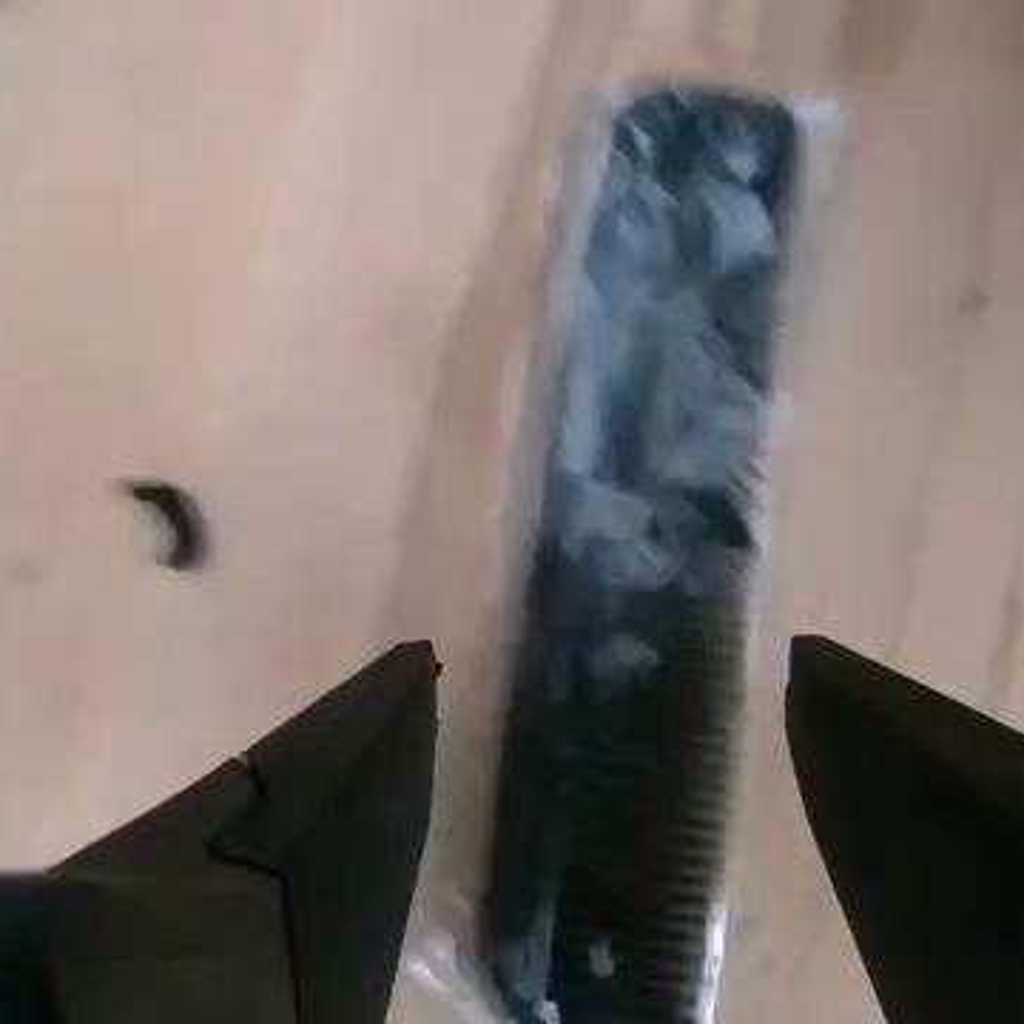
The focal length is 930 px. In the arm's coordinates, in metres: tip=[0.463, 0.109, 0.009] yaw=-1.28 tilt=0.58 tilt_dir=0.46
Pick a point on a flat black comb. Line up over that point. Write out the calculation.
Flat black comb: pixel (635, 484)
Going straight down, the gripper lands at: (630, 677)
Gap right in the picture ≈ 0.001 m
Gap up in the picture ≈ 0.024 m
Picture right, in the arm's axes = (cos(yaw), sin(yaw)) = (cos(-1.28), sin(-1.28)) = (0.287, -0.958)
Picture up, in the arm's axes = (-sin(yaw), cos(yaw)) = (0.958, 0.287)
Move = gap right × picture right + gap up × picture up = 0.001 × (0.287, -0.958) + 0.024 × (0.958, 0.287) = (0.023, 0.006) m
Goal = tip + move = (0.463, 0.109) + (0.023, 0.006) = (0.486, 0.115) m
Distance to move = √(0.023² + 0.006²) = 0.024 m
Already lined up (within 0.02 m)? 0.024 ≥ 0.02, so no
